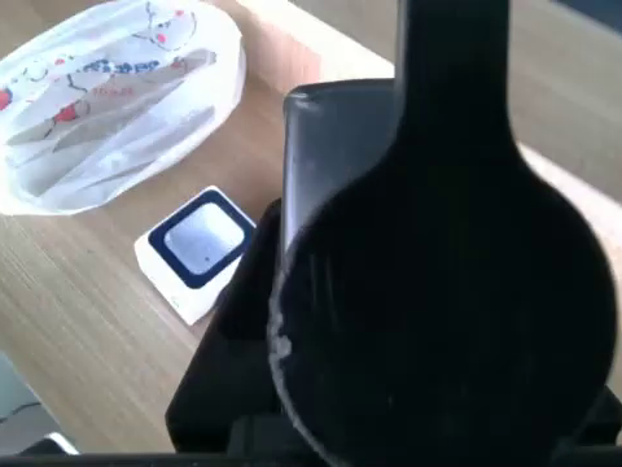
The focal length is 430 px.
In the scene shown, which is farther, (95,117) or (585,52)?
(95,117)

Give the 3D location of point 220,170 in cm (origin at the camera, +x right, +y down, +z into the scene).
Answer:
(-11.9, -8.5, 57.6)

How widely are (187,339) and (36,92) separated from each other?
0.330 metres

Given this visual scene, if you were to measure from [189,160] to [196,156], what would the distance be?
1.1 cm

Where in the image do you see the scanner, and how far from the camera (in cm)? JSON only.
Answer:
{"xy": [197, 243], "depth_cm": 44.0}

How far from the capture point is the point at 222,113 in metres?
0.548

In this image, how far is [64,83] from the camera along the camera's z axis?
0.511m

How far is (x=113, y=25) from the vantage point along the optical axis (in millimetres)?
517

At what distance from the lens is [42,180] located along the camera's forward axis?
509 millimetres

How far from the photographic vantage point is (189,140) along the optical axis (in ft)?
1.726

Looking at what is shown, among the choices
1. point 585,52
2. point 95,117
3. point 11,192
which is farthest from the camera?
point 95,117

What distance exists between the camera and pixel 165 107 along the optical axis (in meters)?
0.609

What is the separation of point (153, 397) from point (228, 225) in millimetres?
182

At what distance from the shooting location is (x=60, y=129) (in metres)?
0.545

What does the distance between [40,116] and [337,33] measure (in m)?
0.390

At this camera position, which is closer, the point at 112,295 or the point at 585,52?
the point at 585,52

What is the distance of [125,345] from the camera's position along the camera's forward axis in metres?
0.435

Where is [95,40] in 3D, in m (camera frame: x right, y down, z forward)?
(-0.256, -0.229, 0.511)
